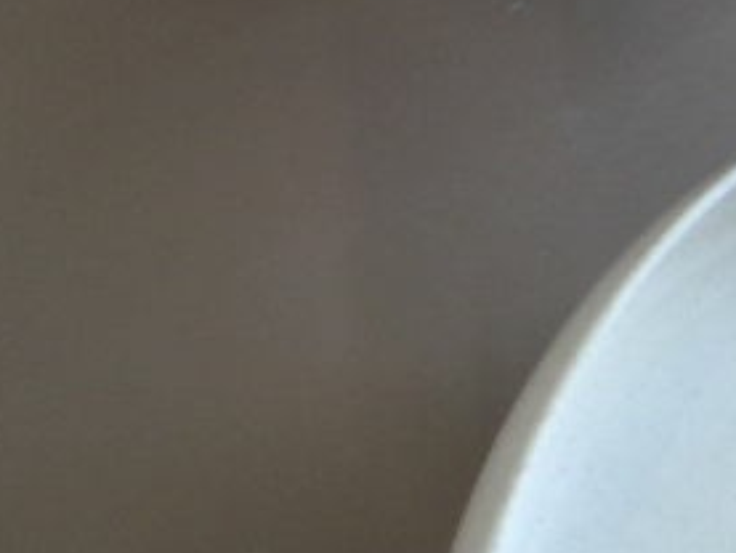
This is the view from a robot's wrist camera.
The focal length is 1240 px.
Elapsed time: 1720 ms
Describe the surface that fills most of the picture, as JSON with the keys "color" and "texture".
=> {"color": "grey-brown", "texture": "plain and smooth-looking"}
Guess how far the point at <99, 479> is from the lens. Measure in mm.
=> 224 mm.
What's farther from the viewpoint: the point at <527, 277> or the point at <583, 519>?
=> The point at <527, 277>.
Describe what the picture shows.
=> A blurry close-up shows part of a pale, round dish with a curved rim against a plain grey-brown surface.
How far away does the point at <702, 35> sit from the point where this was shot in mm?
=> 271 mm.
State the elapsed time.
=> 1720 ms
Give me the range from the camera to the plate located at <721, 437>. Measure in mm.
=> 195 mm.
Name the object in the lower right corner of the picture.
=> It is a pale, round dish, such as a plate or bowl, only partly in view.
